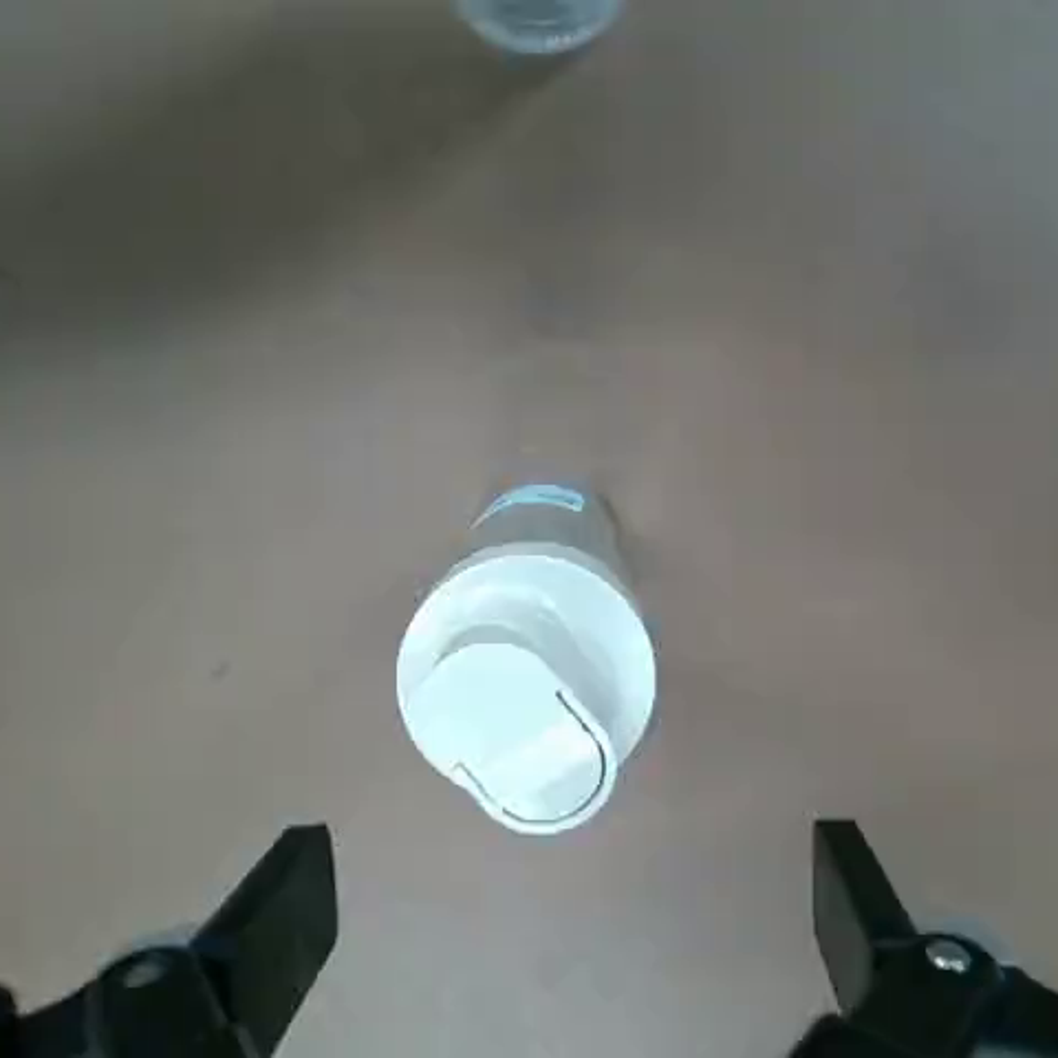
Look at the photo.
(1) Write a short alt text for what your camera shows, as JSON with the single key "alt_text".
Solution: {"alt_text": "White-lidded bottle standing on a plain surface between two black gripper fingers, seen from above"}
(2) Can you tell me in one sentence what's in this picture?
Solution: A bottle with a white lid stands on a plain greyish-brown surface in front of my two open black gripper fingers, with part of a clear object at the top edge.
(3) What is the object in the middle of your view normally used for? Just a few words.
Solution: Holding and carrying drinks
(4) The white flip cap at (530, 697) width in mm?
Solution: approximately 58 millimetres
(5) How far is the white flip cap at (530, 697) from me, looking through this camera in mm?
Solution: approximately 165 millimetres
